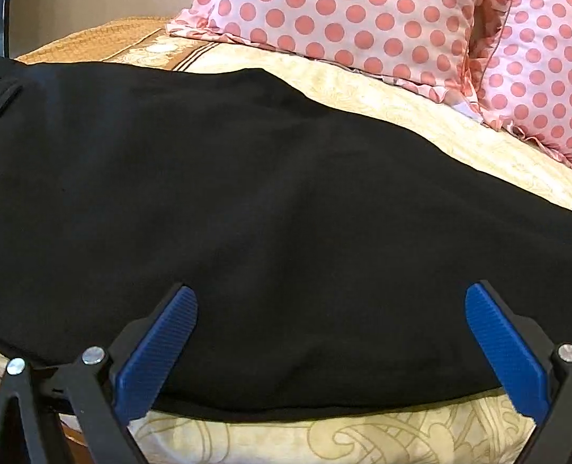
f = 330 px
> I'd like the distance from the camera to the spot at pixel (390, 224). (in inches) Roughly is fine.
Estimated at 7 in.
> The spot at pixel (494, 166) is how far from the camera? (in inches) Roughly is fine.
12 in, roughly.
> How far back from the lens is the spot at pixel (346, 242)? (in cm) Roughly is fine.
Maybe 16 cm.
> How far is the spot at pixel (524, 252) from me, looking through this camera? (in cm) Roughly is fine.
I'd estimate 18 cm.
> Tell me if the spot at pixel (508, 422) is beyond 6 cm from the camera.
yes
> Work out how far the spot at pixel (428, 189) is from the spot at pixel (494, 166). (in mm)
Looks like 172 mm.
